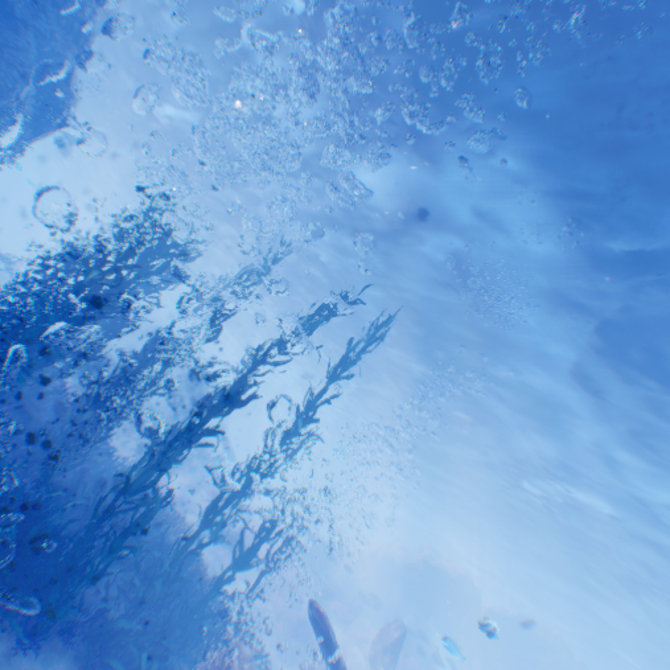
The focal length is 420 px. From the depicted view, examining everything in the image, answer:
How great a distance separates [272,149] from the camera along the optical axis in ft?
53.3

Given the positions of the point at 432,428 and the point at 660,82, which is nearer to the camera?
the point at 660,82

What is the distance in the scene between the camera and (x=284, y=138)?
1520 centimetres

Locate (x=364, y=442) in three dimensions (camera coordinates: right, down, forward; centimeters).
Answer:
(275, 1007, 4118)

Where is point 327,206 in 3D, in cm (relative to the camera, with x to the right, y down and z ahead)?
(-32, -518, 1664)

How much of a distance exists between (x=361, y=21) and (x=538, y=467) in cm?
2001

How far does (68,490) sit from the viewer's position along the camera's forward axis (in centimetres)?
961

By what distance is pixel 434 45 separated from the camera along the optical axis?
921 centimetres

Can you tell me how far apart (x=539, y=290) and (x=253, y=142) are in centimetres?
1221

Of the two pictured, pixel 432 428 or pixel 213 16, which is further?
pixel 432 428

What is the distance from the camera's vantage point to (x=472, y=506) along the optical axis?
32.8 metres

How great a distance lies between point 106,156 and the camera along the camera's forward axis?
101 feet

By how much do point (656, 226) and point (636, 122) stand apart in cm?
240

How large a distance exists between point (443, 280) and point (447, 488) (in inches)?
926

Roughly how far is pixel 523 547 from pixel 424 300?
2426 centimetres

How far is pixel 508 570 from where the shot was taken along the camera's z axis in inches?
1552

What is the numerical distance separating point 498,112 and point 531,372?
966cm

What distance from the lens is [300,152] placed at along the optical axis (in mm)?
15214

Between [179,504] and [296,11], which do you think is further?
[179,504]

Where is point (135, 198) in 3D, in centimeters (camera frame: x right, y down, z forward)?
(-1638, -1124, 3383)

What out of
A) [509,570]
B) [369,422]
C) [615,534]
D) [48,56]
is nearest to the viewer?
[48,56]

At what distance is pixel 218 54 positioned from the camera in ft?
46.6

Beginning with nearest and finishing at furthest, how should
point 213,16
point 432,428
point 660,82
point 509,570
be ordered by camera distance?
point 660,82 → point 213,16 → point 432,428 → point 509,570
